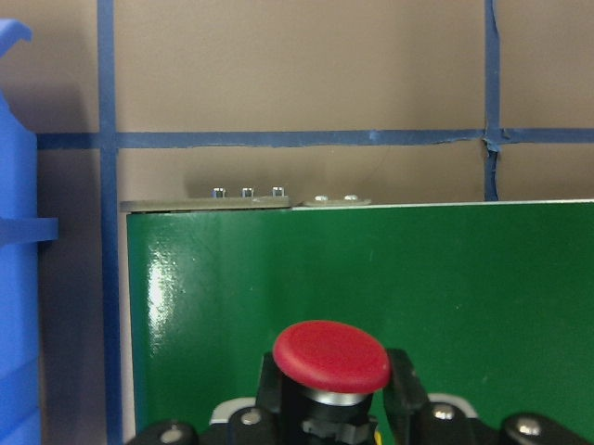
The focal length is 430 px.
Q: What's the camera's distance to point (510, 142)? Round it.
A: 28 centimeters
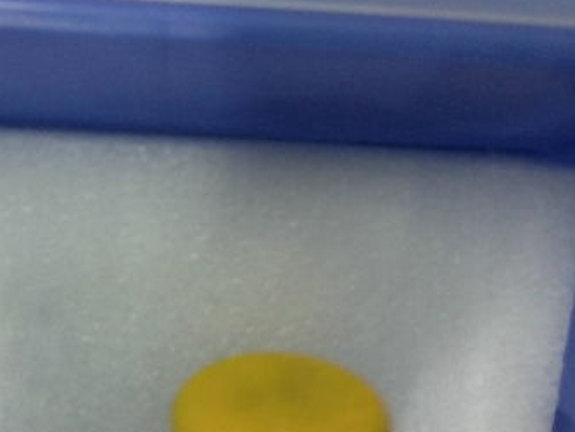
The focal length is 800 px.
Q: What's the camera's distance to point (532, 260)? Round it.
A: 17 centimeters
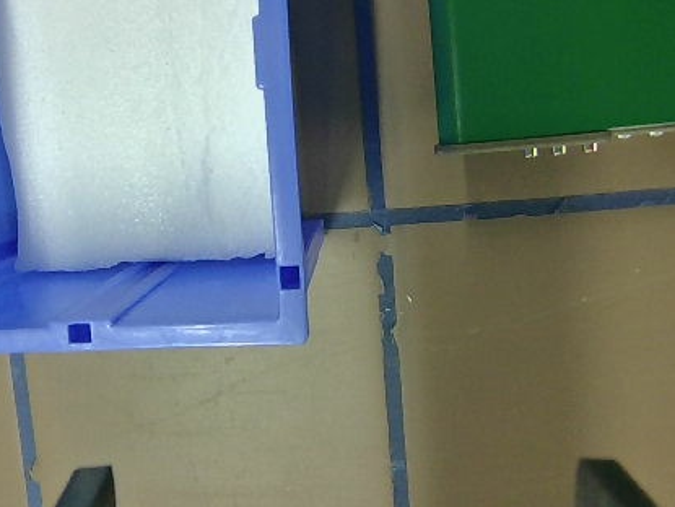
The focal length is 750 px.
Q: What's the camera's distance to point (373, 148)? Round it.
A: 44 centimeters
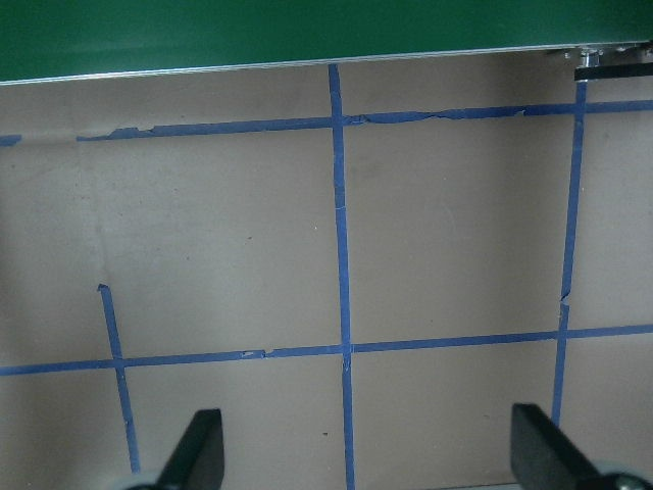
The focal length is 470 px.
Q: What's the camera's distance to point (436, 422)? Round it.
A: 54 centimeters
